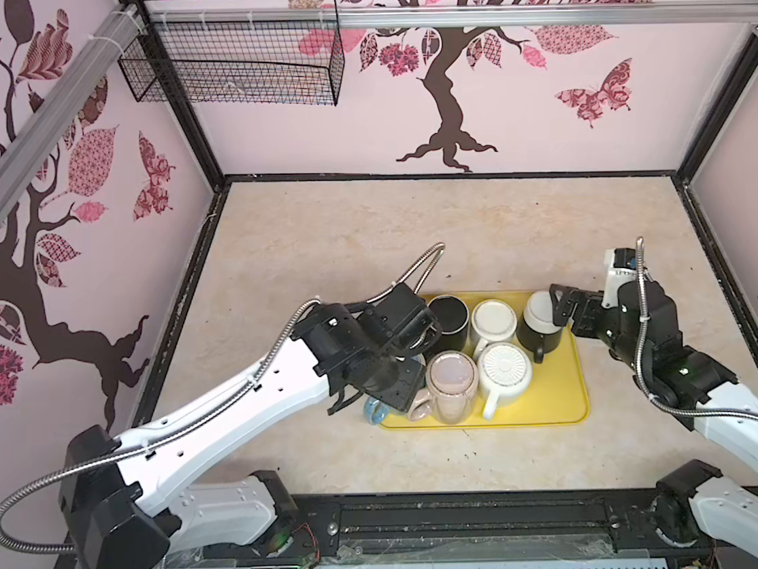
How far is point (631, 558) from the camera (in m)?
0.730
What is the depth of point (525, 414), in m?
0.850
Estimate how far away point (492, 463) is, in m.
0.820
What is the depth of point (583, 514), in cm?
76.7
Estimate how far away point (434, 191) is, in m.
1.210
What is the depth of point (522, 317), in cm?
90.5
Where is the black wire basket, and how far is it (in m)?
(184, 48), 0.966 m
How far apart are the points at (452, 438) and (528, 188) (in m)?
0.632
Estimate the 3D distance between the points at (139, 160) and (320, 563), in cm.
77.9
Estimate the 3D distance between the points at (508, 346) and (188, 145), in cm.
84.7
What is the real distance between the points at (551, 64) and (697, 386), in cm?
72.4
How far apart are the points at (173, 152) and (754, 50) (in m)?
1.236
